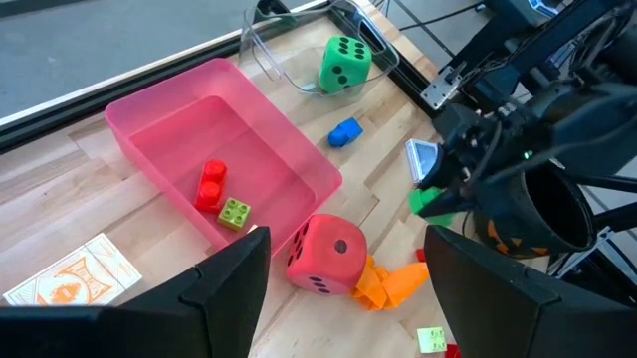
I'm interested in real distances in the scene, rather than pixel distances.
[INFO] the spot at pixel (22, 170) / the spot at pixel (185, 95) distance: 20.5 centimeters
[INFO] 3D dist the spot at pixel (97, 261) to the spot at pixel (74, 63): 137.3 centimeters
[INFO] nearest pick (the spot at pixel (74, 63), the spot at pixel (293, 202)): The spot at pixel (293, 202)
[INFO] depth of the spot at pixel (22, 170): 35.5 centimeters
[INFO] greater camera distance (the spot at pixel (116, 56), the spot at pixel (266, 174)): The spot at pixel (116, 56)
[INFO] less depth (the spot at pixel (97, 261) vs the spot at pixel (185, 95)): The spot at pixel (97, 261)
